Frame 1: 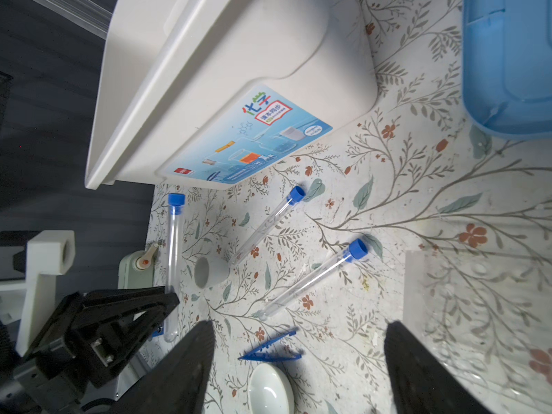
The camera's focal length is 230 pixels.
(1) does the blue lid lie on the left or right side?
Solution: left
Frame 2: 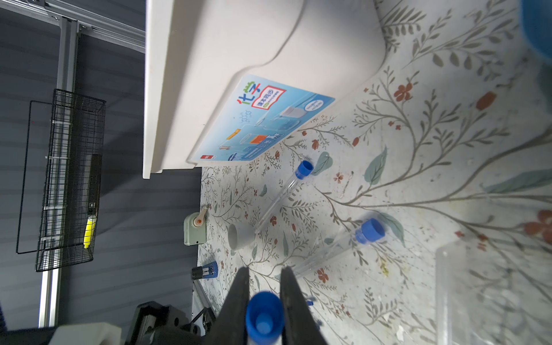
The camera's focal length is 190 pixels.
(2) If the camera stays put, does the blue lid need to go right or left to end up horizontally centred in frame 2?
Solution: left
